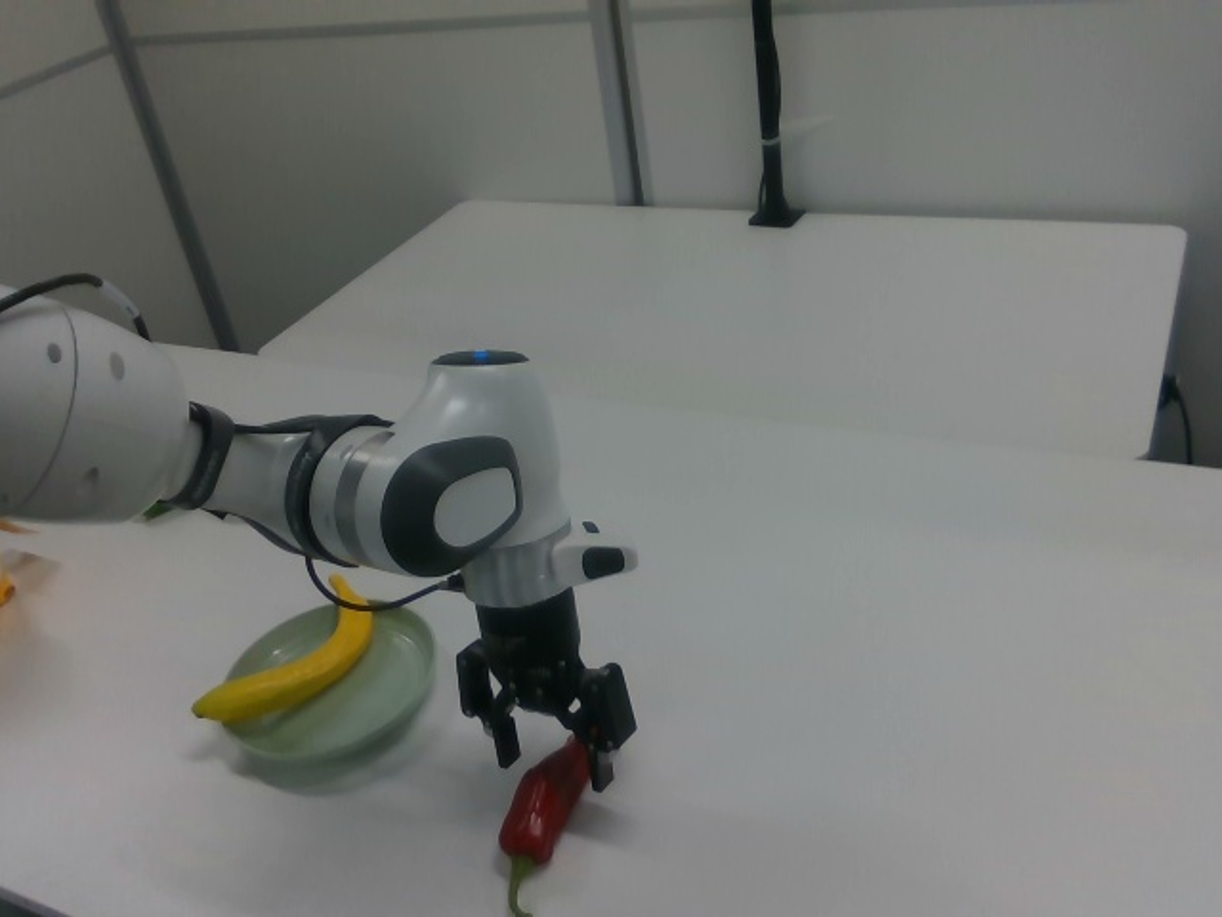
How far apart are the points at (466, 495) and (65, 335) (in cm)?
26.8
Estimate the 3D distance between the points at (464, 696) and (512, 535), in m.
0.188
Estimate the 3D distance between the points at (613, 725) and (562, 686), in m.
0.048
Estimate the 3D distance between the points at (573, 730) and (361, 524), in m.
0.253
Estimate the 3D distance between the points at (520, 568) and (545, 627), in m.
0.055
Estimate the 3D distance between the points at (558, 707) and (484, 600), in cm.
10.6
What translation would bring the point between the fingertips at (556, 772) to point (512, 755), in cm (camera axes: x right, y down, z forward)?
-3.7, -0.8, 2.1
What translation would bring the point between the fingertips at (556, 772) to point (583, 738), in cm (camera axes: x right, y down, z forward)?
2.2, -3.9, -4.9
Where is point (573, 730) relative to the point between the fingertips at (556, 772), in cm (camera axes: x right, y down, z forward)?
1.5, -4.5, -5.0
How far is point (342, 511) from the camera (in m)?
0.736
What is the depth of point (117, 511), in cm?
57.7
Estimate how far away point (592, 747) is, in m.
0.870
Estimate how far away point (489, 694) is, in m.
0.942
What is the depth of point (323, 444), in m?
0.769
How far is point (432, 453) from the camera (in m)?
0.732
